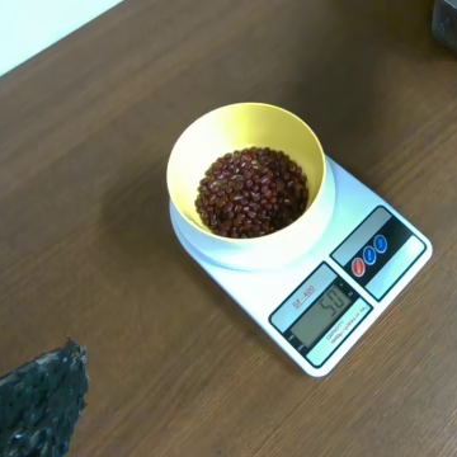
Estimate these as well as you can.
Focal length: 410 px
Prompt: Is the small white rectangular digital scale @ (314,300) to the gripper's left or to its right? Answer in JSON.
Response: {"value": "right"}

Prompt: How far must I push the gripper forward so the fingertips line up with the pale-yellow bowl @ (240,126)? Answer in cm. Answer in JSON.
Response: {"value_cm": 27.8}

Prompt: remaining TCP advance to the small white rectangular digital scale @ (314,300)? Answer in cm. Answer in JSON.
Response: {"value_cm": 20.3}

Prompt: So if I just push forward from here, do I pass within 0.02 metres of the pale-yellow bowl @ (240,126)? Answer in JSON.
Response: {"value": false}

